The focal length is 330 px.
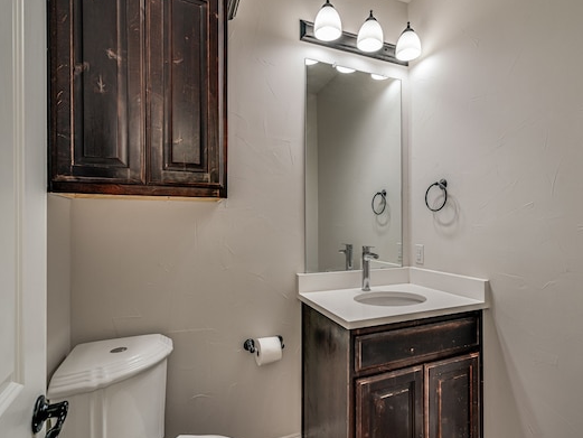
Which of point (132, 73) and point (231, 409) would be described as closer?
point (132, 73)

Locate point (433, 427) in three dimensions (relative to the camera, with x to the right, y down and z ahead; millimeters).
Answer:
(635, 928, 1405)

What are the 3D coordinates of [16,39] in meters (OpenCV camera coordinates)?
(-0.47, -0.30, 0.61)

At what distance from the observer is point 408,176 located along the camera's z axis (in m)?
2.04

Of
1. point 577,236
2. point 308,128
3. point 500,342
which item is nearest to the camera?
point 577,236

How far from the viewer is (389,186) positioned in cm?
202

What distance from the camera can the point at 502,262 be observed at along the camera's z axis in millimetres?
1444

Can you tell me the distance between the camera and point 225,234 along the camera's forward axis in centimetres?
166

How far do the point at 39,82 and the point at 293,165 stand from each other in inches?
46.3

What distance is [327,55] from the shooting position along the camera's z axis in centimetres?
187

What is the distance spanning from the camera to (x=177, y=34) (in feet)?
4.16

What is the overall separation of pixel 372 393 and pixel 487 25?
1.77m

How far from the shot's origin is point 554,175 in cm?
123

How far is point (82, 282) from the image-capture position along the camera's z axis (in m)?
1.45

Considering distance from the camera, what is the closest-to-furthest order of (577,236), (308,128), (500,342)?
(577,236) < (500,342) < (308,128)

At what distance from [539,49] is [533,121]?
29 centimetres

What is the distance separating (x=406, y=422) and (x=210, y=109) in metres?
1.53

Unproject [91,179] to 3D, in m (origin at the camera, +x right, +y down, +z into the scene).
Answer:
(-0.66, -0.13, 1.16)

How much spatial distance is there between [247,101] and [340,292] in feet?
3.67

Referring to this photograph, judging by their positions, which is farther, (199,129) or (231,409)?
(231,409)

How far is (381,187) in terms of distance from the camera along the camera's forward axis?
2.00 m

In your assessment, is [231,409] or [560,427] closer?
[560,427]

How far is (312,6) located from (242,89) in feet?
2.14
